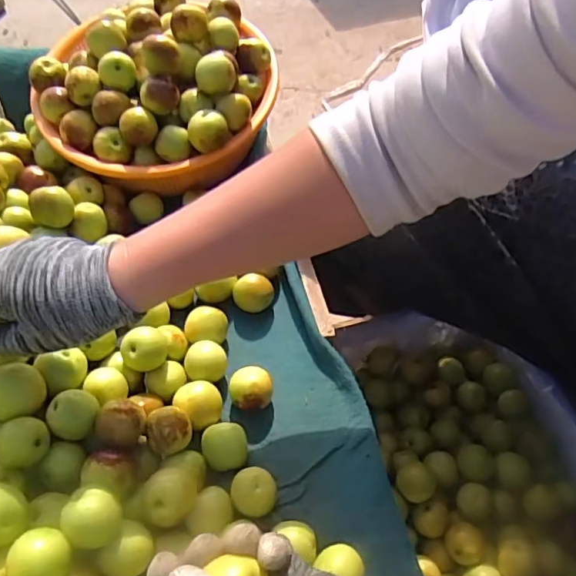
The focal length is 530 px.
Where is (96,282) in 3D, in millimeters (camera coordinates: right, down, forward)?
(-118, -4, 323)

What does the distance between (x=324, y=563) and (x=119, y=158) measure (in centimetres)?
41.1

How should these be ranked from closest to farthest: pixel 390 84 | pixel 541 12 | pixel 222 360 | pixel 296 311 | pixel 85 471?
pixel 541 12, pixel 390 84, pixel 85 471, pixel 222 360, pixel 296 311

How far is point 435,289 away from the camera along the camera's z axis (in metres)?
0.504

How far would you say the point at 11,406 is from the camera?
0.373 meters

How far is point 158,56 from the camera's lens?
0.502 metres

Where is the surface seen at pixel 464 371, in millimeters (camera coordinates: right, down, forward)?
(225, 106, 672)

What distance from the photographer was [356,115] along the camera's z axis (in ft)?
1.083

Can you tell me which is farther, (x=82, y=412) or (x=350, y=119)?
(x=82, y=412)

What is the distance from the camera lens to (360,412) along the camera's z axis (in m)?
0.452

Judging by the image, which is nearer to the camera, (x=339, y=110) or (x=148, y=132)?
(x=339, y=110)

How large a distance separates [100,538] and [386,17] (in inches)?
70.56

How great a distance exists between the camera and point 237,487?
38.8cm

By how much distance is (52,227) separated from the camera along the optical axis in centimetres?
50.1

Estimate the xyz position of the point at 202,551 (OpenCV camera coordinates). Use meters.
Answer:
(-0.045, 0.141, 0.281)

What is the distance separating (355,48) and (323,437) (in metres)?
1.330

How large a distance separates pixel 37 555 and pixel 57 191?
313 millimetres

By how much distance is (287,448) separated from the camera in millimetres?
440

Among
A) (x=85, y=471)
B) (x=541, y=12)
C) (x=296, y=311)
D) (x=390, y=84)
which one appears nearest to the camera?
(x=541, y=12)

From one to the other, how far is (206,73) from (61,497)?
389 mm

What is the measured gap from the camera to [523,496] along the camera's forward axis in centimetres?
56.5

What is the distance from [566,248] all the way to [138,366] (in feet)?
1.304

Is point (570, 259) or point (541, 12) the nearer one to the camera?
point (541, 12)
